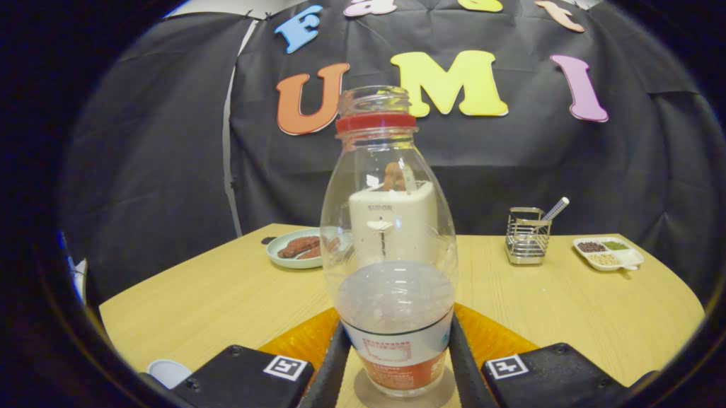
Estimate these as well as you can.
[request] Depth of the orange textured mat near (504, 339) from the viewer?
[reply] Around 76 millimetres.
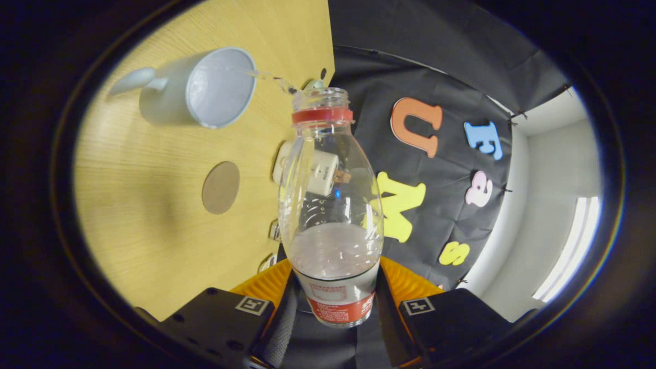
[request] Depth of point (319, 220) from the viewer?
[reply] Around 86 millimetres.
